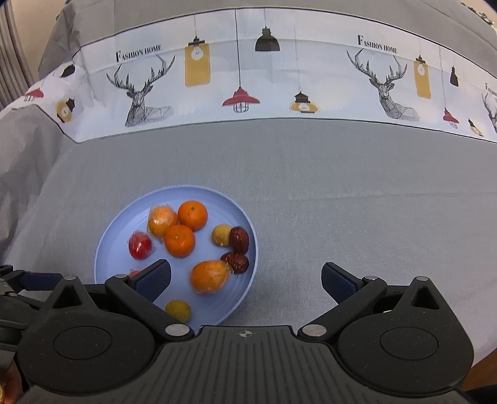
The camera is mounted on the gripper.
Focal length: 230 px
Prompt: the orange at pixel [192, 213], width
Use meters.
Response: Probably around 0.037 m.

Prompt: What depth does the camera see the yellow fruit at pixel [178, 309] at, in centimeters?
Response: 20.8 cm or so.

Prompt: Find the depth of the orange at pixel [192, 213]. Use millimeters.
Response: I'd estimate 270 mm.

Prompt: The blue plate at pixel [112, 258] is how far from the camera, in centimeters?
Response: Roughly 26.0 cm from the viewpoint.

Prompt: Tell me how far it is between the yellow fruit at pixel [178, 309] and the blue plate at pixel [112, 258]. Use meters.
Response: Estimated: 0.123 m.

